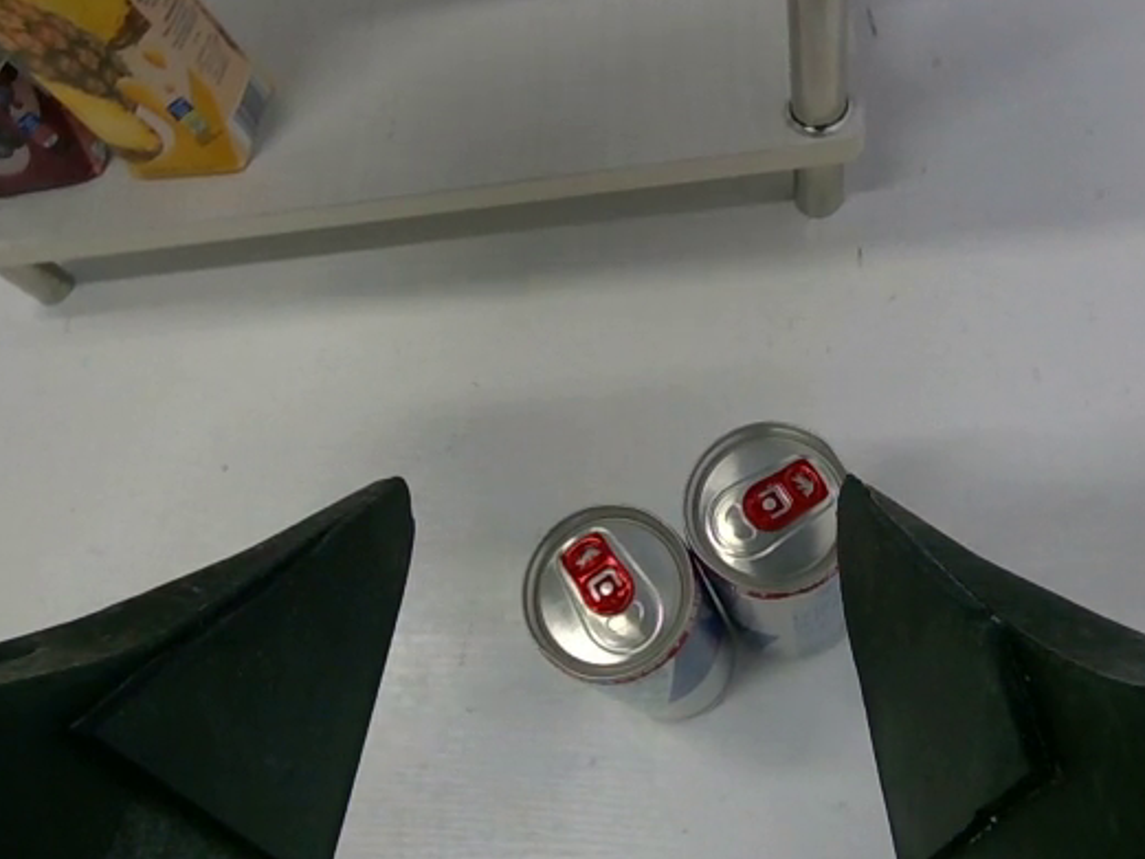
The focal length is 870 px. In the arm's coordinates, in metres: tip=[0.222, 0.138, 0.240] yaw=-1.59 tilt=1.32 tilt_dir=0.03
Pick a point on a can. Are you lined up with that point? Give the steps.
Can: pixel (620, 611)
Spot straight below the gripper: (758, 677)
Gap right in the image ≈ -0.026 m
Gap up in the image ≈ 0.003 m
Image right, in the arm's axes = (cos(yaw), sin(yaw)) = (cos(-1.59), sin(-1.59)) = (-0.019, -1.000)
Image up, in the arm's axes = (-sin(yaw), cos(yaw)) = (1.000, -0.019)
Move = gap right * image right + gap up * image up = -0.026 * (-0.019, -1.000) + 0.003 * (1.000, -0.019) = (0.003, 0.026) m
Goal = tip + move = (0.222, 0.138) + (0.003, 0.026) = (0.225, 0.164) m
Length of the move = sqrt(0.003^2 + 0.026^2) = 0.026 m
Lined up (within 0.02 m)? 0.026 >= 0.02, so no
